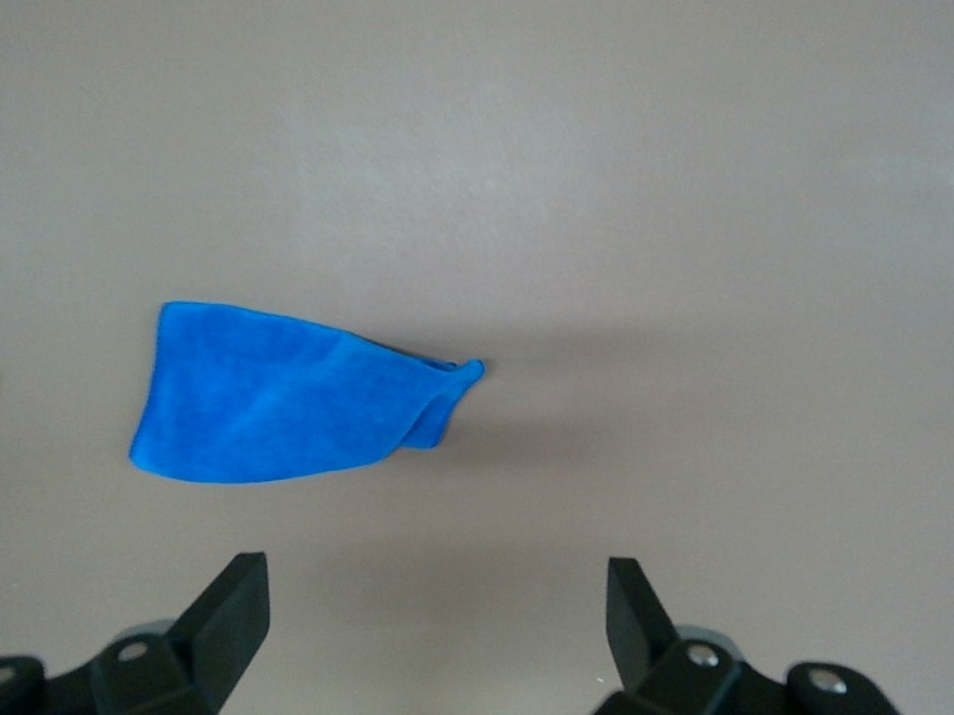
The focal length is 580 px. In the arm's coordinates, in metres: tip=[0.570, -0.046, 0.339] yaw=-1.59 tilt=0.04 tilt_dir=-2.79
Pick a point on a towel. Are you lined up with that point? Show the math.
Towel: pixel (291, 398)
Going straight down, the gripper lands at: (457, 369)
Gap right in the image ≈ -0.143 m
Gap up in the image ≈ -0.024 m
Image right, in the arm's axes = (cos(yaw), sin(yaw)) = (cos(-1.59), sin(-1.59)) = (-0.019, -1.000)
Image up, in the arm's axes = (-sin(yaw), cos(yaw)) = (1.000, -0.019)
Move = gap right * image right + gap up * image up = -0.143 * (-0.019, -1.000) + (-0.024) * (1.000, -0.019) = (-0.021, 0.143) m
Target = tip + move = (0.570, -0.046) + (-0.021, 0.143) = (0.549, 0.097) m
Length of the move = sqrt((-0.021)^2 + 0.143^2) = 0.145 m
Lined up (within 0.02 m)? 0.145 >= 0.02, so no
